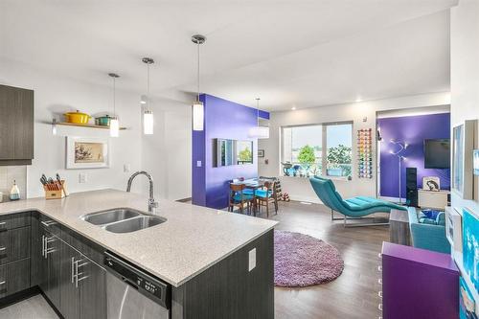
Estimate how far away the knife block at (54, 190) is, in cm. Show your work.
Opposite edges: (44, 191), (65, 188)
Physical size ≈ 24.7 cm
Size in pixels = √((65 - 44)² + (191 - 188)²) = 21 px
Focal length ≈ 230 px
Distance = focal length · physical size / size in pixels = 230 · 24.7 / 21 = 270.5 cm
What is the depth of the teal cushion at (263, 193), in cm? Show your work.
Opposite edges: (255, 192), (272, 195)
Physical size ≈ 38.5 cm
Size in pixels = √((272 - 255)² + (195 - 192)²) = 17 px
Distance = focal length · physical size / size in pixels = 230 · 38.5 / 17 = 520.9 cm
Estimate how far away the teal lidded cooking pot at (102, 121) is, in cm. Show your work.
Opposite edges: (95, 120), (110, 120)
Physical size ≈ 21.8 cm
Size in pixels = 110 - 95 = 15 px
Distance = focal length · physical size / size in pixels = 230 · 21.8 / 15 = 334.3 cm
